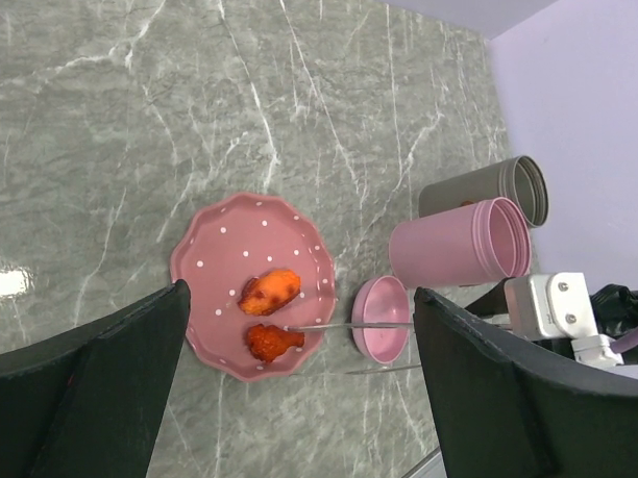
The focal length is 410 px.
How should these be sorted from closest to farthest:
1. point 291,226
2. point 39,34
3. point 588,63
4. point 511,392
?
point 511,392 → point 39,34 → point 291,226 → point 588,63

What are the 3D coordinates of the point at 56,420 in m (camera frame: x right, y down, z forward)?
(-0.049, 0.034, 0.075)

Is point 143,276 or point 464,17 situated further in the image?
point 464,17

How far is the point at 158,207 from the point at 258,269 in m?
0.119

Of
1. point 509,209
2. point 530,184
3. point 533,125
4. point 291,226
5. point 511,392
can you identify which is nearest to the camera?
point 511,392

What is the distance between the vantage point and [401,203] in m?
0.629

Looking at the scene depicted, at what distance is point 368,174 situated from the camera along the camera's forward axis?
593 mm

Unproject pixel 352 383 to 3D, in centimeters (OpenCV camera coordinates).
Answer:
(4.3, 18.3, 51.0)

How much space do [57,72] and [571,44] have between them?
0.912 m

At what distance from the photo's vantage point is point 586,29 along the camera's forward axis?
2.645ft

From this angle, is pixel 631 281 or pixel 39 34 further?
pixel 631 281

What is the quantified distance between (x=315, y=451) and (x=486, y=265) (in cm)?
29.4

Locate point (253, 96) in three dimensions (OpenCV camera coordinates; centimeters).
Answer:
(-7.8, -17.1, 49.0)

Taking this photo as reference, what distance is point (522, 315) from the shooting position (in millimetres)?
261

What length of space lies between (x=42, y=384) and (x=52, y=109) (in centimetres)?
36.5

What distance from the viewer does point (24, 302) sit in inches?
12.50

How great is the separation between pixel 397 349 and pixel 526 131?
0.647 metres

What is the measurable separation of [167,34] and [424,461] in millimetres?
631

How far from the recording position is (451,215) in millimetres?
529

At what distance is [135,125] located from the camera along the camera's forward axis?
15.59 inches

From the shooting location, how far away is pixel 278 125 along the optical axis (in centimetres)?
50.6

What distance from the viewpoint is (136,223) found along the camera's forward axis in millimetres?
382

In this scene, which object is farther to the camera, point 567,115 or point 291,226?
point 567,115
